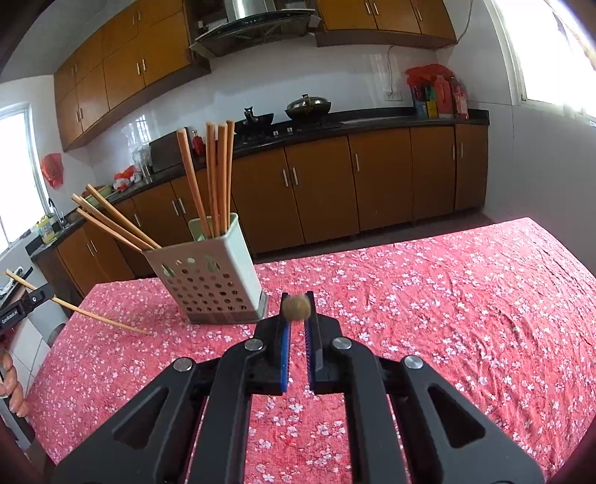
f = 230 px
> Please determine whether the spot at pixel (144, 85) is closer to the camera than the spot at pixel (442, 218). Yes or no?
yes
> Please determine whether the spot at pixel (208, 233) is closer to the camera than the spot at pixel (108, 255). Yes or no?
yes
> Please determine whether the spot at pixel (147, 358) is closer to the camera than the spot at pixel (170, 119). Yes or no?
yes
